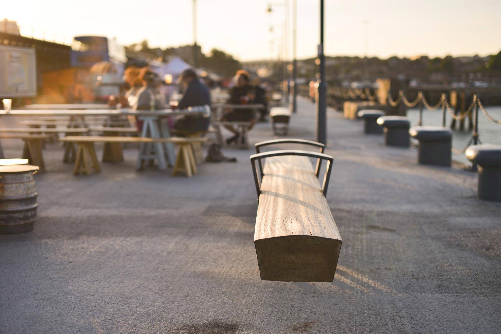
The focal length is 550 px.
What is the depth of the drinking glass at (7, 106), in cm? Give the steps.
Endpoints: (7, 98), (7, 113)
Physical size ≈ 23.6 cm
Apparent size = 113 − 98 = 15 px
Depth = focal length × physical size ÷ apparent size = 550 × 23.6 ÷ 15 = 865.3 cm
